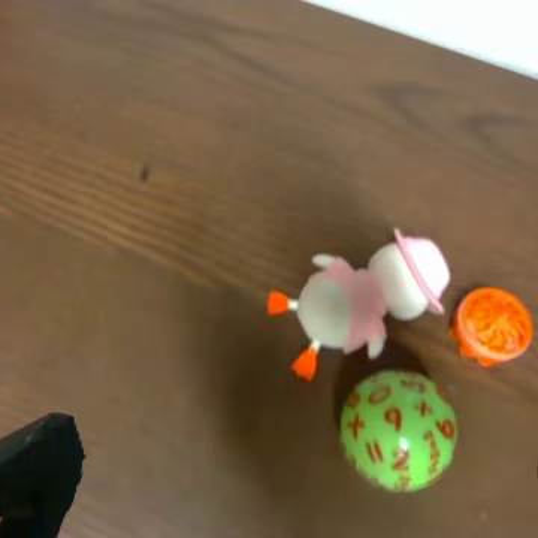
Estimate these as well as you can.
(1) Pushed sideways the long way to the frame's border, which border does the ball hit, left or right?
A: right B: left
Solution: B: left
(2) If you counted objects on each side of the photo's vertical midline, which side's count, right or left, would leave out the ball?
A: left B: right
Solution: A: left
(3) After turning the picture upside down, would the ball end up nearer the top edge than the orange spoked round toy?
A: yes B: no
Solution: A: yes
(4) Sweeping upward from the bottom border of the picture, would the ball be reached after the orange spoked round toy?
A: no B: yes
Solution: A: no
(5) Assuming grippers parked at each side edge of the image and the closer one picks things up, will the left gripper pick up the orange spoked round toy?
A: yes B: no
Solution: B: no
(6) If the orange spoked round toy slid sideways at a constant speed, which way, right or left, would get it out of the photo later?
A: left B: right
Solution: A: left
